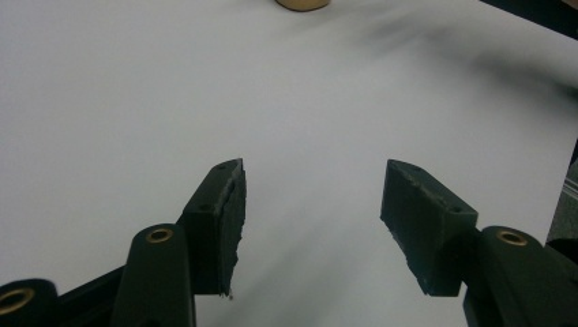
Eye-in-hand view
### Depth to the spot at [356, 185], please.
21.3cm

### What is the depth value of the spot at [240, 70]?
27.9cm

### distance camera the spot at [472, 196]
22.2cm

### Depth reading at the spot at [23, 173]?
18.5cm

